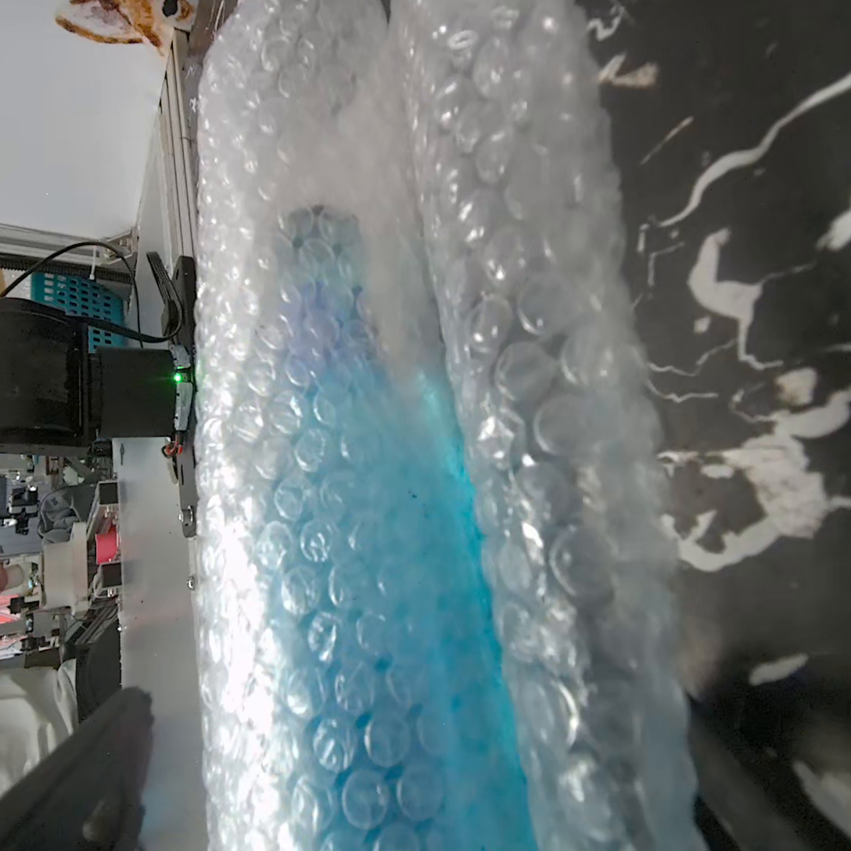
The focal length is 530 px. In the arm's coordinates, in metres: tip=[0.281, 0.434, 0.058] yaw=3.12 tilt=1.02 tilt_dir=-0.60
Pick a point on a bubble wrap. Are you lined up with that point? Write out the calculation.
Bubble wrap: pixel (365, 775)
Going straight down, the gripper lands at: (481, 685)
Offset right in the image ~ -0.011 m
Offset up in the image ~ -0.015 m
Image right, in the arm's axes = (cos(yaw), sin(yaw)) = (cos(3.12), sin(3.12)) = (-1.000, 0.022)
Image up, in the arm's axes = (-sin(yaw), cos(yaw)) = (-0.022, -1.000)
Move = offset right * image right + offset up * image up = -0.011 * (-1.000, 0.022) + (-0.015) * (-0.022, -1.000) = (0.011, 0.015) m
Target = tip + move = (0.281, 0.434) + (0.011, 0.015) = (0.292, 0.449) m
Distance to move = sqrt(0.011**2 + 0.015**2) = 0.019 m
Lined up (within 0.02 m)? 0.019 < 0.02, so yes
